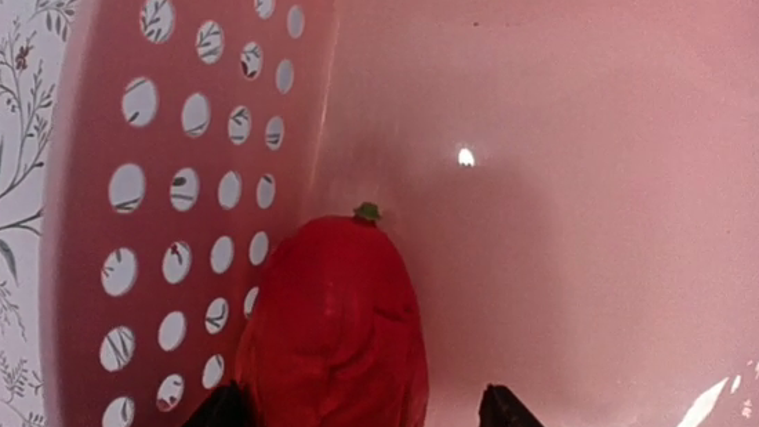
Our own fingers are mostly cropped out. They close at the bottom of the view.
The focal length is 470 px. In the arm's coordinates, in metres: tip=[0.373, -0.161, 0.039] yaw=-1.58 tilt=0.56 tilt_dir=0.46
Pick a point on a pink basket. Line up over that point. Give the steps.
Pink basket: at (536, 49)
Going straight down, the gripper lands at: (362, 409)
Offset right in the image ~ 0.039 m
Offset up in the image ~ 0.085 m
Image right, in the arm's axes = (cos(yaw), sin(yaw)) = (cos(-1.58), sin(-1.58)) = (-0.009, -1.000)
Image up, in the arm's axes = (-sin(yaw), cos(yaw)) = (1.000, -0.009)
Move = offset right * image right + offset up * image up = 0.039 * (-0.009, -1.000) + 0.085 * (1.000, -0.009) = (0.085, -0.040) m
Goal = tip + move = (0.373, -0.161) + (0.085, -0.040) = (0.458, -0.201) m
Distance to move = sqrt(0.085**2 + (-0.040)**2) = 0.094 m
Lined up before moving (within 0.02 m)? 0.094 >= 0.02, so no
